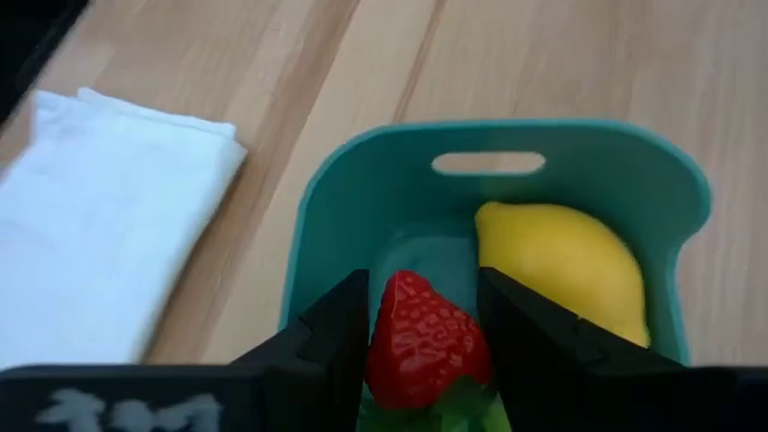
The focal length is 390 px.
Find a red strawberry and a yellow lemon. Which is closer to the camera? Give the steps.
Red strawberry: pixel (427, 349), depth ~ 8.5 cm
Yellow lemon: pixel (547, 245), depth ~ 11.2 cm
Comparison: 8.5 < 11.2
Closer to the camera: red strawberry
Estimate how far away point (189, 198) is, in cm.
17.4
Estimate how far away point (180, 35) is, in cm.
22.6
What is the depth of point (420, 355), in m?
0.085
